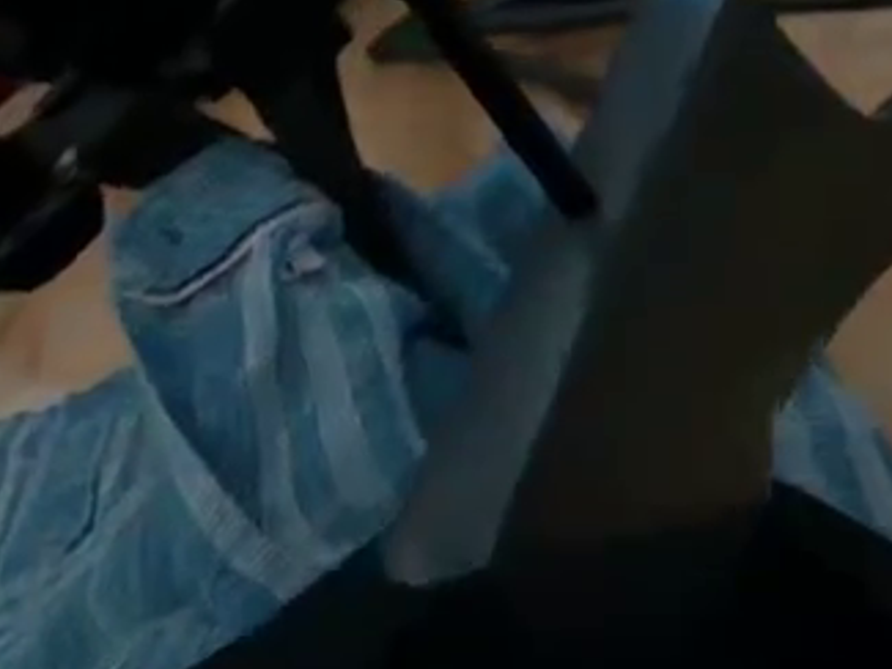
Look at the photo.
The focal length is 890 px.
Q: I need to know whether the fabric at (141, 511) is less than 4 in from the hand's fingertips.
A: no
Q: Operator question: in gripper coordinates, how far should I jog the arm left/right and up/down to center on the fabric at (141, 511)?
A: left 5.0 in / down 3.1 in
